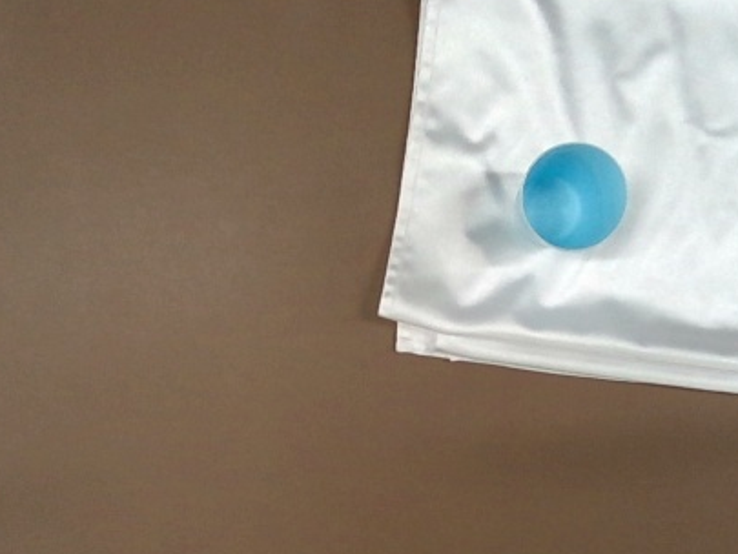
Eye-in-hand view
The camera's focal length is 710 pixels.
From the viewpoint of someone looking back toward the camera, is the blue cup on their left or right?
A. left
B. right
A
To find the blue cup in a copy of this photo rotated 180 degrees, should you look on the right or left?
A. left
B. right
A
